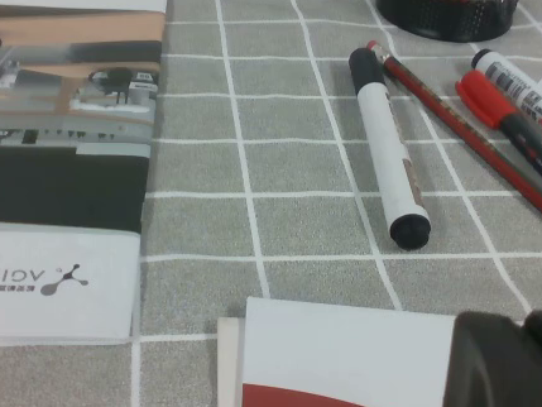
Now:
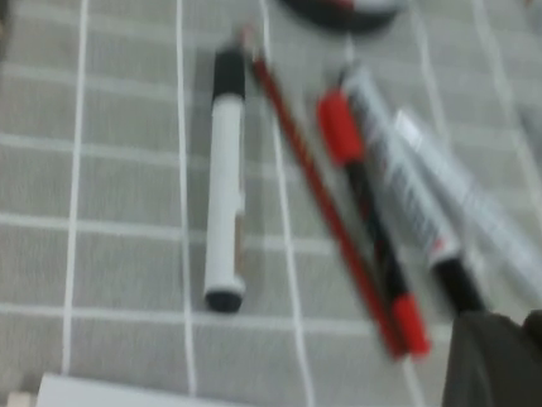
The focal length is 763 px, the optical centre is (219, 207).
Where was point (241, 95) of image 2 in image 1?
[383, 83]
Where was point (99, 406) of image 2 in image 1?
[308, 323]
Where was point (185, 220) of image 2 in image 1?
[353, 183]
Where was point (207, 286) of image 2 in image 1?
[390, 222]
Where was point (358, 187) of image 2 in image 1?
[520, 138]
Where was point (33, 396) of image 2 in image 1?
[241, 318]
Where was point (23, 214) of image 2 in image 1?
[202, 189]
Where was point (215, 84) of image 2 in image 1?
[354, 81]
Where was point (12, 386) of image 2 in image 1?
[218, 315]
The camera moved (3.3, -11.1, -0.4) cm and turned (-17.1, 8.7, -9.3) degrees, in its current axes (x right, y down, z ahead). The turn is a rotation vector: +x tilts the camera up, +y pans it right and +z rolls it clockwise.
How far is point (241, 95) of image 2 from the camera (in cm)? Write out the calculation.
Same point in image 1: (383, 83)
Lens distortion: small
With the camera's turn undone = (383, 83) rotated by (17.1, -8.7, 9.3) degrees = (312, -142)
Parallax in y = -142 - 95 = -237 px
Pixels from centre = -142 - 207 = -349 px
Depth = (focal length * move down - pixels from centre * move ahead) / parallax = (763 * (-11.1) - (-349) * (-0.4)) / (-237) = (-8469.3 - 139.6) / (-237) = -8608.9 / (-237) = 36.3 cm
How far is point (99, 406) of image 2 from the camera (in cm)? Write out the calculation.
Same point in image 1: (308, 323)
Lens distortion: small
With the camera's turn undone = (308, 323) rotated by (17.1, -8.7, 9.3) degrees = (190, 97)
Parallax in y = 97 - 406 = -309 px
Pixels from centre = 97 - 207 = -110 px
Depth = (focal length * move down - pixels from centre * move ahead) / parallax = (763 * (-11.1) - (-110) * (-0.4)) / (-309) = (-8469.3 - 44) / (-309) = -8513.3 / (-309) = 27.6 cm
